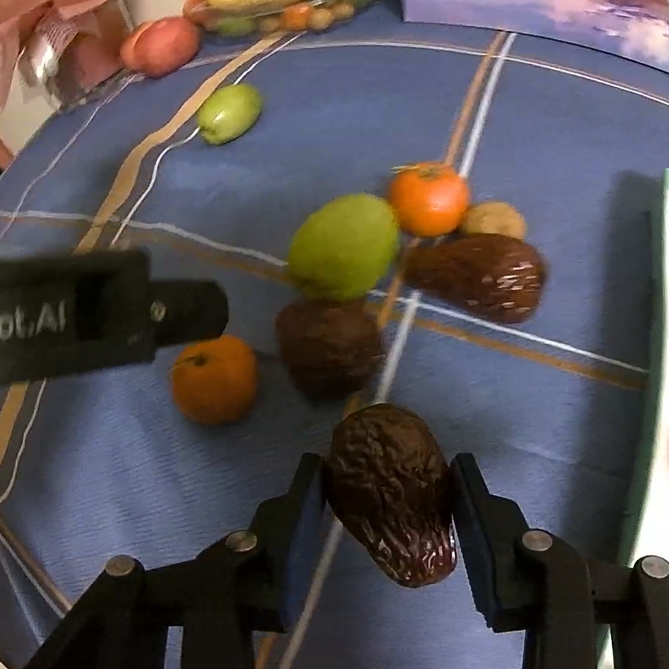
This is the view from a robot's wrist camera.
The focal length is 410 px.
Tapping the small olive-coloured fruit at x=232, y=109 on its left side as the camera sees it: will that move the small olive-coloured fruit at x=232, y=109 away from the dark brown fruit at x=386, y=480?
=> no
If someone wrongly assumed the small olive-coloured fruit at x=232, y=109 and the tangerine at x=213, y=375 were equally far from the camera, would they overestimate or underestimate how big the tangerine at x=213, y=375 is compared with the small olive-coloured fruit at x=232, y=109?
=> overestimate
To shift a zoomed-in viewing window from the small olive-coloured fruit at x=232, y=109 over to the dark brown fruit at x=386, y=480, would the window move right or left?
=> right
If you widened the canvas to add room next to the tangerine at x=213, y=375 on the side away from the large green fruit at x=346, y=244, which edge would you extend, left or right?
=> left
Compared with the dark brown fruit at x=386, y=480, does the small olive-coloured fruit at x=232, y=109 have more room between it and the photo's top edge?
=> no
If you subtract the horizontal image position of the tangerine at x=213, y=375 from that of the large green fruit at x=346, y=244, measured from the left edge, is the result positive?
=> yes
